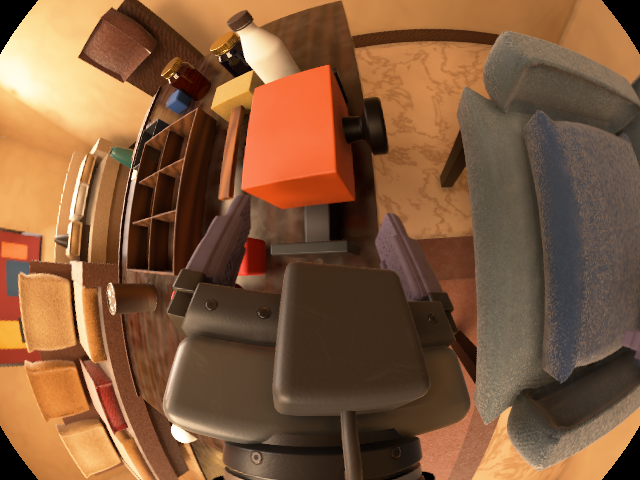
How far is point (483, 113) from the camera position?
0.412 metres

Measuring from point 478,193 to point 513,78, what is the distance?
0.309 m

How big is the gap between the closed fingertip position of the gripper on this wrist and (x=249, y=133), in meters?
0.121

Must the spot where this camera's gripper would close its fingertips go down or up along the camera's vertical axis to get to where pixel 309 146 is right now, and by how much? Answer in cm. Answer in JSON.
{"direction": "up", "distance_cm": 6.2}

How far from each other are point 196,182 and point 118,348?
6.184 feet

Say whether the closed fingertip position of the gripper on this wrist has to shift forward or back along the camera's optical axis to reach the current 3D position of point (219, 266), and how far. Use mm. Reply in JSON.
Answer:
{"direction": "back", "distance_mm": 66}

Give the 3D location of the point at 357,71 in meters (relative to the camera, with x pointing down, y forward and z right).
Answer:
(-0.286, 0.300, 0.064)

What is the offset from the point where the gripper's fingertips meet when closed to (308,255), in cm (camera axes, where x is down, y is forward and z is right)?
(3.1, 8.3, -1.0)

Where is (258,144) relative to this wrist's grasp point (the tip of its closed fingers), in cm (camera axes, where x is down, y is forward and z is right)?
(-7.5, 3.3, -5.6)

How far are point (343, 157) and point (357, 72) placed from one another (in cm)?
23.8

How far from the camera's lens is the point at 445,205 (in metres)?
0.977

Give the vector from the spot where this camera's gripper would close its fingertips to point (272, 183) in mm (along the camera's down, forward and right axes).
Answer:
(-33, 24, -38)

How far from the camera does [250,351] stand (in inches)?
2.17

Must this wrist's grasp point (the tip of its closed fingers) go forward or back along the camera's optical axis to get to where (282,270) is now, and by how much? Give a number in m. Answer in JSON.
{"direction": "forward", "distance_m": 0.143}

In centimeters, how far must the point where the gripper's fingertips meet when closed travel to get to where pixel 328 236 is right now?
8.7

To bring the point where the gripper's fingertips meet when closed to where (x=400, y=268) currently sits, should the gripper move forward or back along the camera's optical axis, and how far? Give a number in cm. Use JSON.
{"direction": "back", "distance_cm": 3.6}

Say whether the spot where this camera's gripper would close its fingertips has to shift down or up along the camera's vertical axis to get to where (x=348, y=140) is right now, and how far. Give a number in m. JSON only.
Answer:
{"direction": "up", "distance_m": 0.083}

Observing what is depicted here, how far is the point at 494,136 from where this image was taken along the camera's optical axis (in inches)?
15.75

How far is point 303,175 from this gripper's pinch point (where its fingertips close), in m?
0.040

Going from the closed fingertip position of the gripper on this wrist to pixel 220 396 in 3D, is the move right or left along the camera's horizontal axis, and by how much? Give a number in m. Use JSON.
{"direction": "left", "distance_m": 0.023}
